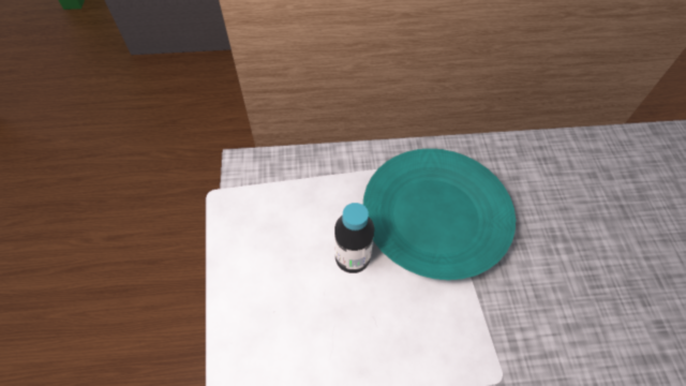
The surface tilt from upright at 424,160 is 62 deg.
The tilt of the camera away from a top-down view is 33 deg.
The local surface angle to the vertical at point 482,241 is 67 deg.
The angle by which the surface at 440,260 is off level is 22 deg.
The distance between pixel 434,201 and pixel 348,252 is 182 mm.
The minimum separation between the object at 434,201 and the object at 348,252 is 6 mm.
